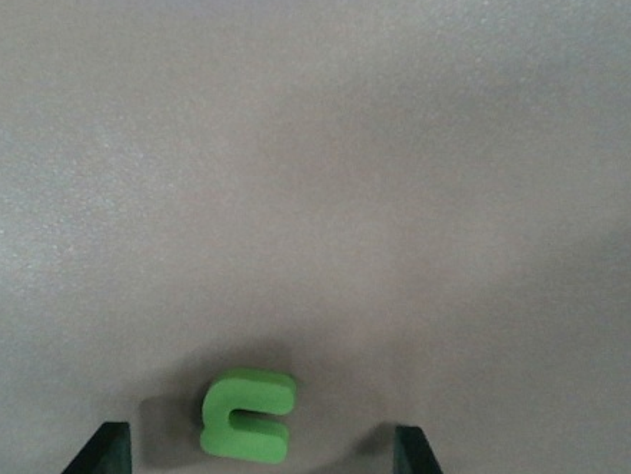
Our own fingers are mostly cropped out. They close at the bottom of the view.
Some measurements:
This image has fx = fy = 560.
Depth reading at the green letter near (246, 417)? Roughly is fine. The green letter near (246, 417) lies at roughly 15 centimeters from the camera.
